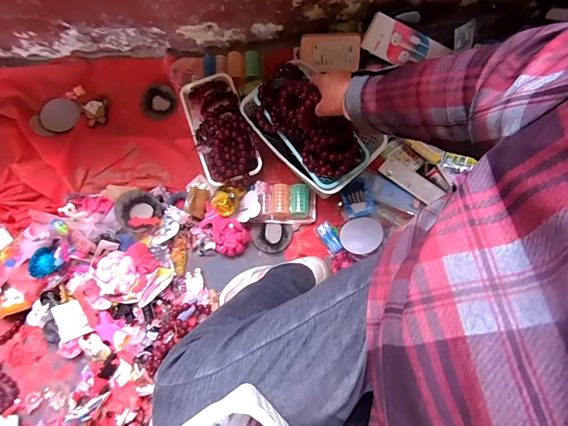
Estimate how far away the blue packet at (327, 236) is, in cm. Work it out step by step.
Endpoints: (321, 223), (341, 250)
Actual span ≈ 7.6 cm
Span in pixels = √((341 − 321)² + (250 − 223)²) = 34 px
Focal length ≈ 340 px
Distance from the camera = focal length × actual span / span in pixels = 340 × 7.6 / 34 = 76.0 cm
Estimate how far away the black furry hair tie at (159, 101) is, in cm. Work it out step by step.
Endpoints: (140, 101), (177, 101)
Actual span ≈ 9.5 cm
Span in pixels = 177 − 140 = 37 px
Distance from the camera = focal length × actual span / span in pixels = 340 × 9.5 / 37 = 87.3 cm
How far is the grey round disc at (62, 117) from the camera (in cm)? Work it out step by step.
Endpoints: (39, 115), (80, 115)
Actual span ≈ 10.6 cm
Span in pixels = 80 − 39 = 41 px
Distance from the camera = focal length × actual span / span in pixels = 340 × 10.6 / 41 = 87.9 cm
